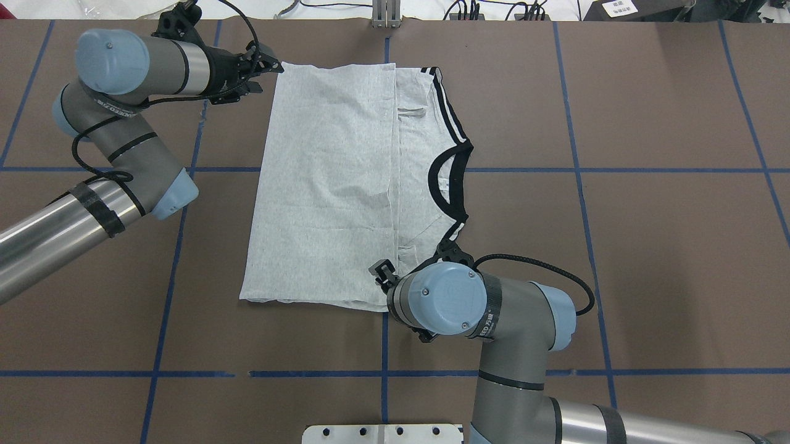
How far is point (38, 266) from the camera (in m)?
0.531
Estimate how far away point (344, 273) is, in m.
0.799
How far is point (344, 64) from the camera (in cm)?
98.4
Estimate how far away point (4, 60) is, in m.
0.980
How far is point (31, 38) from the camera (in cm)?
101.1
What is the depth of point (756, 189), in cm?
89.5
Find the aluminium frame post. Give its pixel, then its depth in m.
(385, 13), 0.992 m
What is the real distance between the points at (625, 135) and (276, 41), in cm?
81.9
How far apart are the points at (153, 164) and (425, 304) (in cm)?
43.7
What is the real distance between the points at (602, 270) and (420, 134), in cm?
45.4
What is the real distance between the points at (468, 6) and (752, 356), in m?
0.990
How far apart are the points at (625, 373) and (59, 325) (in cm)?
101.2
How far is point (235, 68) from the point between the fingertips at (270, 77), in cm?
13.9
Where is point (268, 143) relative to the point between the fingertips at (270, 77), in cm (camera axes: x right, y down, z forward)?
-3.3, 10.6, 10.5
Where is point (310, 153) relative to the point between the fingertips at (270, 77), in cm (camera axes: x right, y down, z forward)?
5.9, 12.8, 9.0
